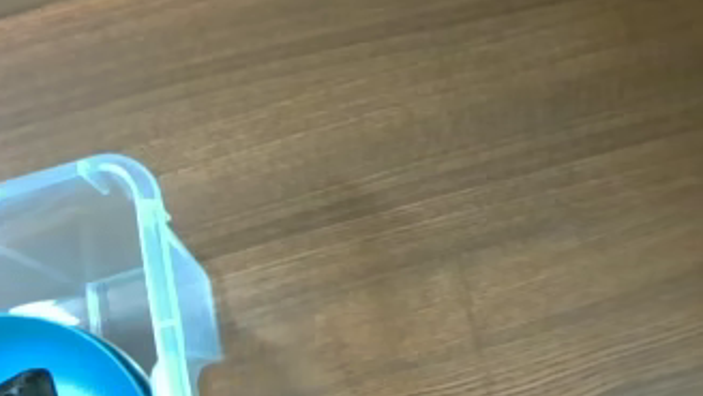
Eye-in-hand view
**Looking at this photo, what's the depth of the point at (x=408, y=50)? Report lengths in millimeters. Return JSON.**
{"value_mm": 488}

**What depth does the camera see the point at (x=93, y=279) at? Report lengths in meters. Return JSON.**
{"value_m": 0.437}

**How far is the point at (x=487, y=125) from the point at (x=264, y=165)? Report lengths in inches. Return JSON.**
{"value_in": 6.0}

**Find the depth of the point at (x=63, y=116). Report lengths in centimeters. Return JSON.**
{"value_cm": 50.4}

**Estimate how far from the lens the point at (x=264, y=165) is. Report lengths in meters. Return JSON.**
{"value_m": 0.473}

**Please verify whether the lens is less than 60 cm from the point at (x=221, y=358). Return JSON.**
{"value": true}

